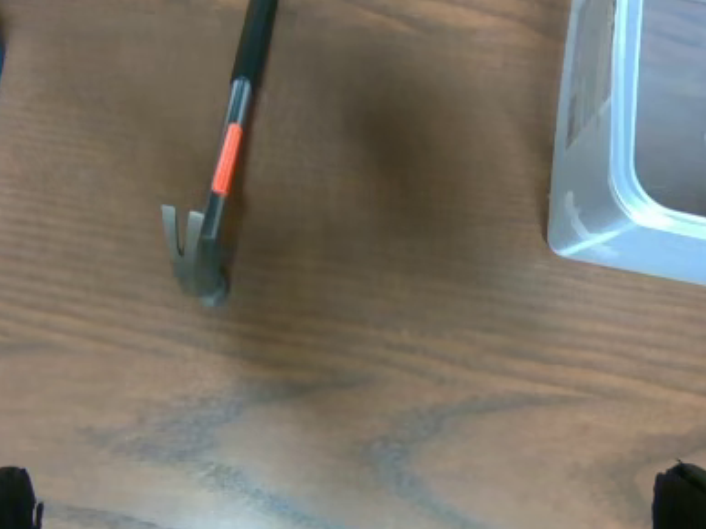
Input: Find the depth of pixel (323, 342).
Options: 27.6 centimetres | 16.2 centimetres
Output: 27.6 centimetres
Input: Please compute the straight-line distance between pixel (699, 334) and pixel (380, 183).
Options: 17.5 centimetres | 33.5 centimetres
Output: 17.5 centimetres
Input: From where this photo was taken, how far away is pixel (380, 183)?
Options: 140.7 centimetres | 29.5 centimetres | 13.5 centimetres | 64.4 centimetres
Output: 29.5 centimetres
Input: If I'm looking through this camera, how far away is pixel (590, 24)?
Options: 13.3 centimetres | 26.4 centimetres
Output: 26.4 centimetres
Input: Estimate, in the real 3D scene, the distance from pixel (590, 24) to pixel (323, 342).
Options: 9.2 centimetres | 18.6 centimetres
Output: 18.6 centimetres
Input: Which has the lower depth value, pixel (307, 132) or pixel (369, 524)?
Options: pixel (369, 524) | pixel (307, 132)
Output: pixel (369, 524)
